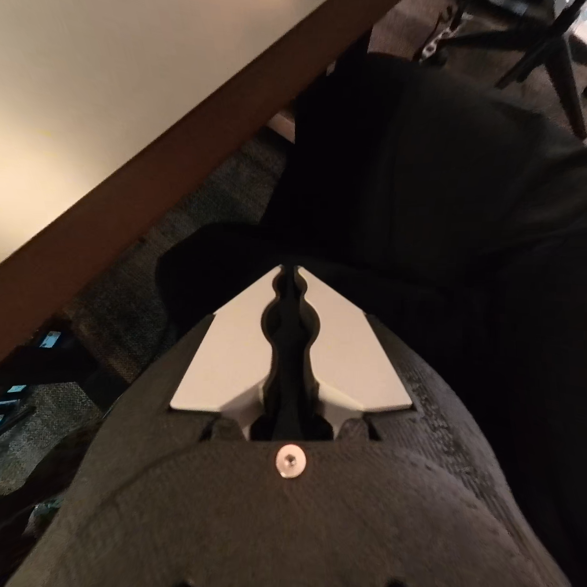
- Can you tell how far the spot at pixel (36,63) is from the camera, in metres? Tell me briefly.
- The spot at pixel (36,63) sits 0.111 meters from the camera.
- Identify whichever of the spot at pixel (509,396) and the spot at pixel (333,127) lies farther from the camera. Answer in a sentence.
- Between the spot at pixel (509,396) and the spot at pixel (333,127), the one lying at greater depth is the spot at pixel (333,127).
- What depth does the camera see the spot at pixel (432,522) at, in metres? Answer in a sentence.
- The distance from the camera to the spot at pixel (432,522) is 0.042 meters.
